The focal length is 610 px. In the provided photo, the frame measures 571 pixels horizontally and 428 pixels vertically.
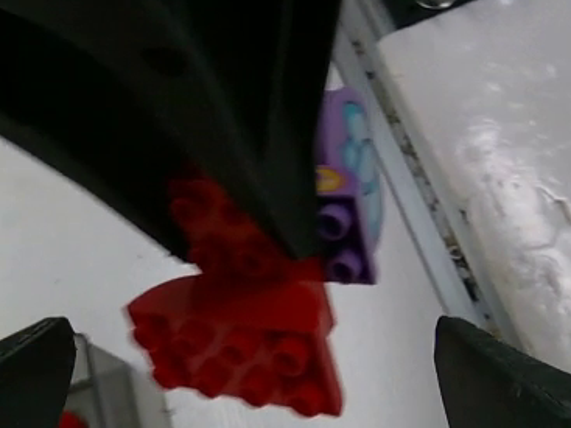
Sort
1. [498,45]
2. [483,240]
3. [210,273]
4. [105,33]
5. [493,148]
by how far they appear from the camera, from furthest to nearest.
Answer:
[498,45] > [493,148] > [483,240] > [210,273] > [105,33]

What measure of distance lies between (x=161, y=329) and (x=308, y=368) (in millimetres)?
47

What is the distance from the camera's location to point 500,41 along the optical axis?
0.434 metres

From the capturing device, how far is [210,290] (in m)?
0.175

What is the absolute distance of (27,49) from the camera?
0.135 meters

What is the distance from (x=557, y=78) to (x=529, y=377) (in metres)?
0.362

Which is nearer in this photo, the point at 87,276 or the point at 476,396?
the point at 476,396

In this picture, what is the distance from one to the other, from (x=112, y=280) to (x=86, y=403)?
0.084 m

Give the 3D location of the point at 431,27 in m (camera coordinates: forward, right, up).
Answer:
(0.450, 0.105, 0.133)

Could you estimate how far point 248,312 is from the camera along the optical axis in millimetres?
164

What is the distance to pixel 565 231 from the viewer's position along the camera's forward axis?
36.9 cm

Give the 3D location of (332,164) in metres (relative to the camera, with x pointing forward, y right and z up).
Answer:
(0.176, 0.013, 0.014)

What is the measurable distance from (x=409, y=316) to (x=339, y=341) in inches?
1.77

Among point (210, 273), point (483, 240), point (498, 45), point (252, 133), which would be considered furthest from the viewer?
point (498, 45)

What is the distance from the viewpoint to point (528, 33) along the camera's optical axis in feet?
1.419

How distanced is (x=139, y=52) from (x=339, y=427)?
290mm

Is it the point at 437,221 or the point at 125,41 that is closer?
the point at 125,41

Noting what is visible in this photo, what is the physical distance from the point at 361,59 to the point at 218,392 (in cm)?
32.7

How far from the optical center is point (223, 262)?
175mm

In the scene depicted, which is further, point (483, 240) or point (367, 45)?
point (367, 45)

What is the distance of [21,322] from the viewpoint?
416 millimetres

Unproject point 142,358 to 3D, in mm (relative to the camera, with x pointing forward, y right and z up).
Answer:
(388, -93, -94)

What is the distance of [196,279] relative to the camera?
0.180m
